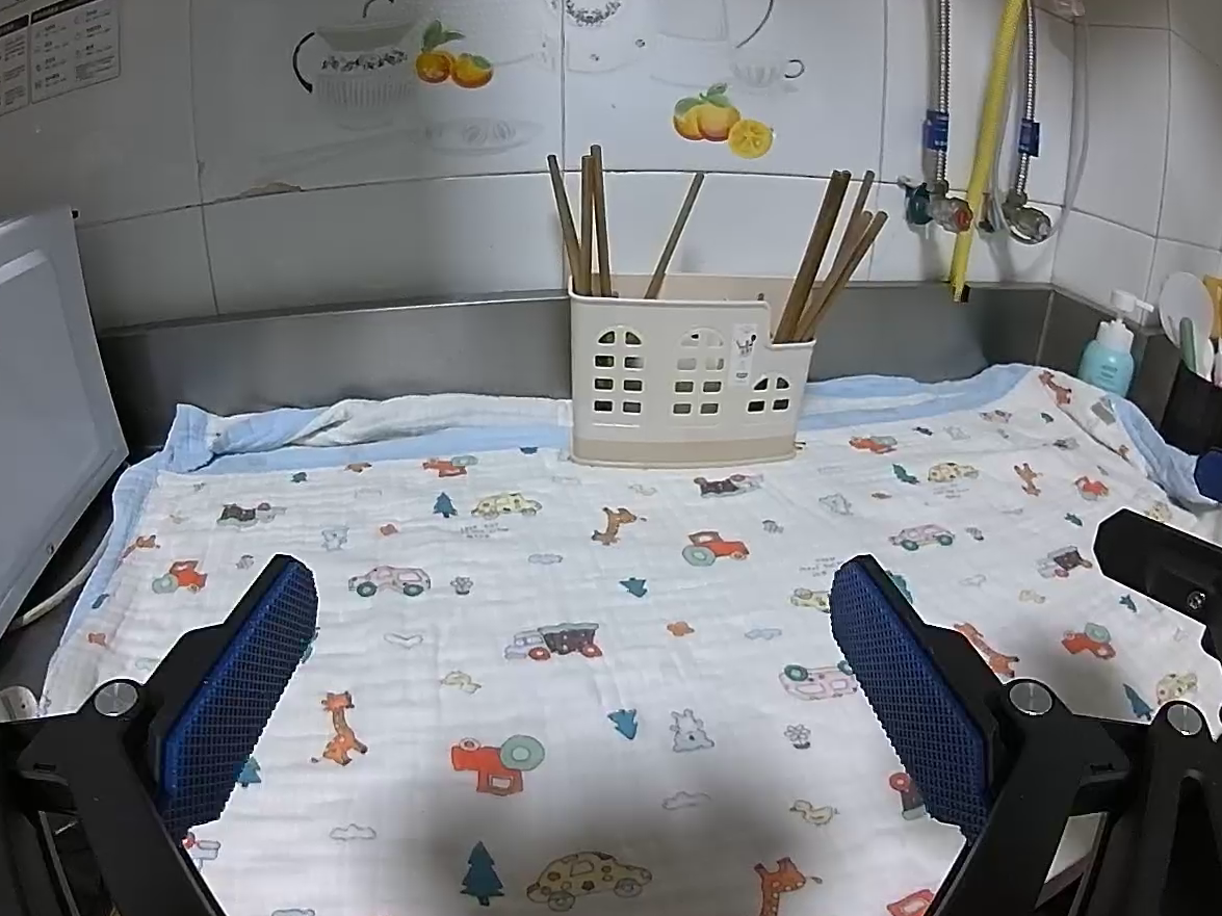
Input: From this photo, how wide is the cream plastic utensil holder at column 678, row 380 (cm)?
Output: Something like 19.1 cm.
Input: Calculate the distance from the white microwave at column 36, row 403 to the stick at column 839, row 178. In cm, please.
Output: Looks like 60.6 cm.
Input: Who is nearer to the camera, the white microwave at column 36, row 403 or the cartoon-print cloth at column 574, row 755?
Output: The cartoon-print cloth is in front.
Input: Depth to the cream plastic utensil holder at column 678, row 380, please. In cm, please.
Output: Its depth is about 48.9 cm.
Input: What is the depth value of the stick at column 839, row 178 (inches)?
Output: I'd say 15.8 in.
